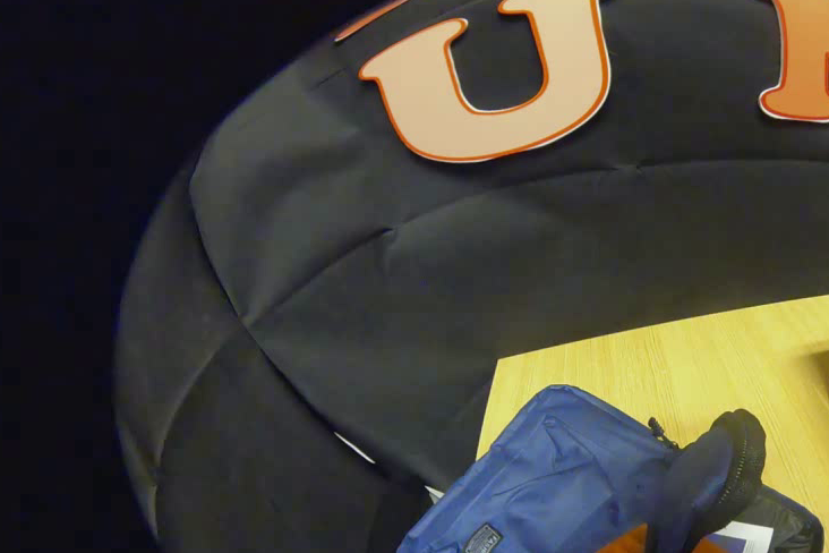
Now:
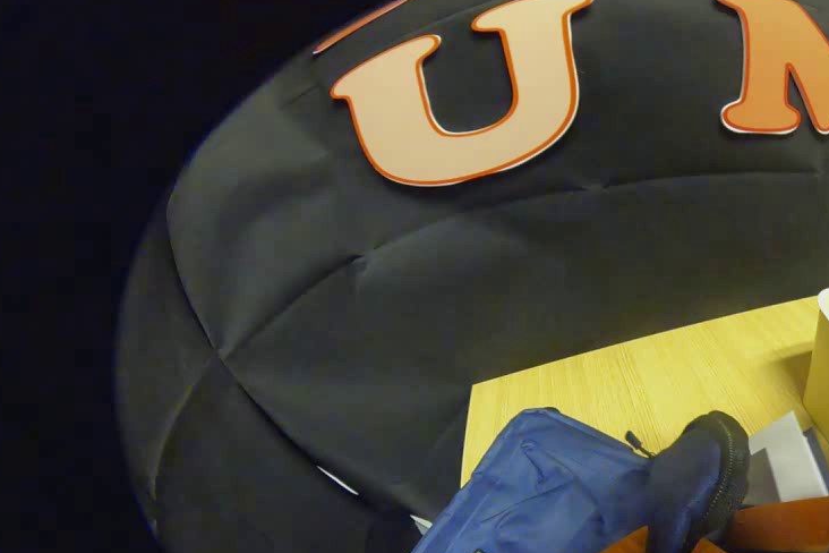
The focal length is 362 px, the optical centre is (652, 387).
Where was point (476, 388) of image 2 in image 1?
[501, 362]
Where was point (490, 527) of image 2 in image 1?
[502, 501]
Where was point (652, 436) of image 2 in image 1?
[674, 424]
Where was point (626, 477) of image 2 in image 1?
[646, 465]
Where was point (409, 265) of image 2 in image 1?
[438, 240]
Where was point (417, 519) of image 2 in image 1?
[431, 490]
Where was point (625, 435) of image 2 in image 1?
[648, 421]
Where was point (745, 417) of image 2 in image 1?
[769, 412]
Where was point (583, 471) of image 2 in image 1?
[603, 454]
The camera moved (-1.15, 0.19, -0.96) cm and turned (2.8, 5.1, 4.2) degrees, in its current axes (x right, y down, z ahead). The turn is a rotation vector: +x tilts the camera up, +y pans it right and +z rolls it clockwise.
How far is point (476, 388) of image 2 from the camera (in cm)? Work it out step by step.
Same point in image 1: (501, 362)
Lens distortion: too large to triangulate
Depth ≈ 65.5 cm
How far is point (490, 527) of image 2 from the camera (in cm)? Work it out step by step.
Same point in image 1: (502, 501)
Lens distortion: too large to triangulate
Depth ≈ 32.2 cm
